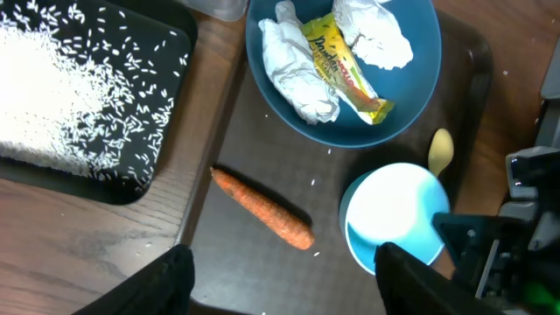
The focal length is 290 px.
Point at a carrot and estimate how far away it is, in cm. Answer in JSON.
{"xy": [286, 226], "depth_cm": 29.0}
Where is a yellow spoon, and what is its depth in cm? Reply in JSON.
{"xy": [440, 154], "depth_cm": 34.5}
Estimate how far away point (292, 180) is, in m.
0.31
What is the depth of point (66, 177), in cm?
26.3
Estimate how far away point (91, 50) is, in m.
0.27
